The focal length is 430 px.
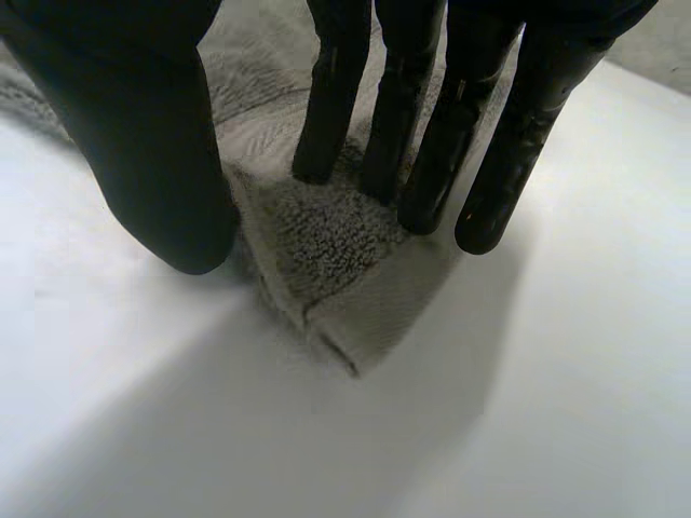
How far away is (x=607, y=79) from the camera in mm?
463

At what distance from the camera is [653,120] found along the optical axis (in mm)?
406

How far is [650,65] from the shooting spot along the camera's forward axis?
19.59 inches

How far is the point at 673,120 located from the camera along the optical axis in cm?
41.7

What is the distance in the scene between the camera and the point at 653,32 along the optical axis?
0.483m
